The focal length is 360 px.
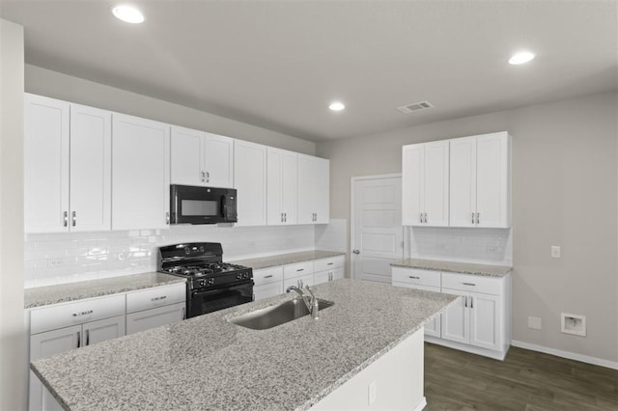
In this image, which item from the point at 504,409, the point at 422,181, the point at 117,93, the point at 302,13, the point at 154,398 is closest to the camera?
the point at 154,398

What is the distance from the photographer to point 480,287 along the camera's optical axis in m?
3.70

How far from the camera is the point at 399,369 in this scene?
2254 mm

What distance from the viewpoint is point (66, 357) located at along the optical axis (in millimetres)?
1469

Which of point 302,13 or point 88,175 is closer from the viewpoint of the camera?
point 302,13

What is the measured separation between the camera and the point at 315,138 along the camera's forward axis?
5.59 metres

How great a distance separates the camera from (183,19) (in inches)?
85.7

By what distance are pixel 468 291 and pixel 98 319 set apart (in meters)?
3.45

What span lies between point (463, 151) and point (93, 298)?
3857 millimetres

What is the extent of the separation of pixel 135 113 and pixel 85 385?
9.55 feet

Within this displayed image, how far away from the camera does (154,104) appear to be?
3.69m

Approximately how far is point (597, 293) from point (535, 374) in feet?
3.46

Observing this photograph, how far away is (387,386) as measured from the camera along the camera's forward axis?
6.98 feet

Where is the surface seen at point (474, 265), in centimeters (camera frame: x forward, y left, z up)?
(413, -192, -70)

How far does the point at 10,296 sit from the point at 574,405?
4.08 metres

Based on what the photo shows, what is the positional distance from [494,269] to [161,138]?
3.71 meters

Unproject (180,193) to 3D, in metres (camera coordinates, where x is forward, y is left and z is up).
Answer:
(3.47, 1.26, 0.12)

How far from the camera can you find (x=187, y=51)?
2.59 metres

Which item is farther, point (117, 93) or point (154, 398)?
point (117, 93)

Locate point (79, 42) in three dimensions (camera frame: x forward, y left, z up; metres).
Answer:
(2.48, 1.60, 1.13)

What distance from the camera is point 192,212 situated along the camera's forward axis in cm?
361

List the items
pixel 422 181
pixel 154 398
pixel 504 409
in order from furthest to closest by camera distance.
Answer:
pixel 422 181, pixel 504 409, pixel 154 398

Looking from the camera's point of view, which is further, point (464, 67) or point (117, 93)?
point (117, 93)
